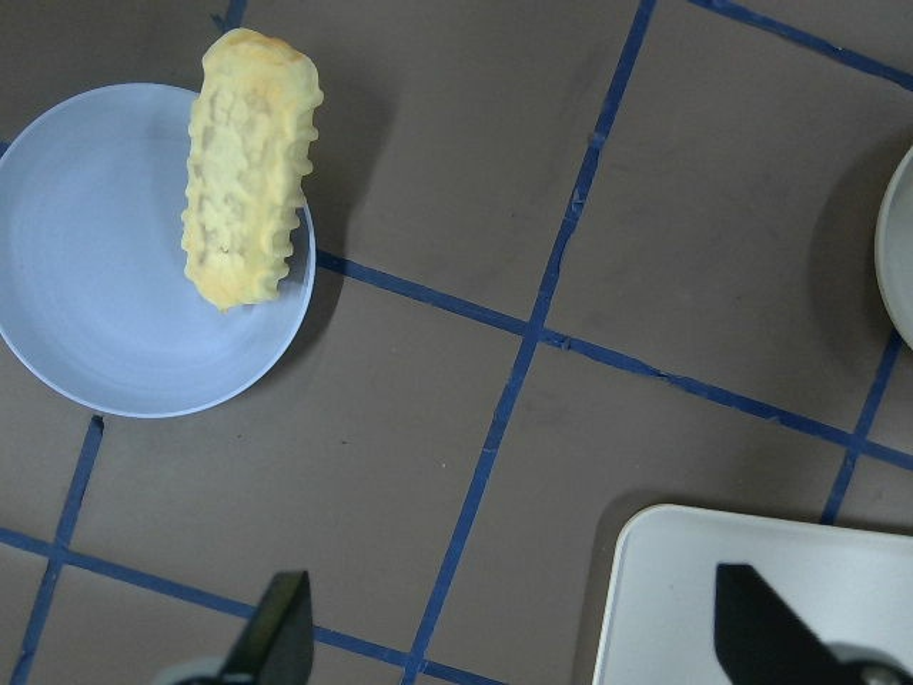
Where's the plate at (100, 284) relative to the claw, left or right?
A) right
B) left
B) left
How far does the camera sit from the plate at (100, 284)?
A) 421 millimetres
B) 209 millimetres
A) 421 millimetres
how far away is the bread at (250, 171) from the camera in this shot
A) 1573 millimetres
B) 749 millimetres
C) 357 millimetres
C) 357 millimetres
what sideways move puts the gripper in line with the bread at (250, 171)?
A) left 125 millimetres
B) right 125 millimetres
A) left 125 millimetres
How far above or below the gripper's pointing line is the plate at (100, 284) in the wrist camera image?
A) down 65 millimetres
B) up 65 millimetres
B) up 65 millimetres
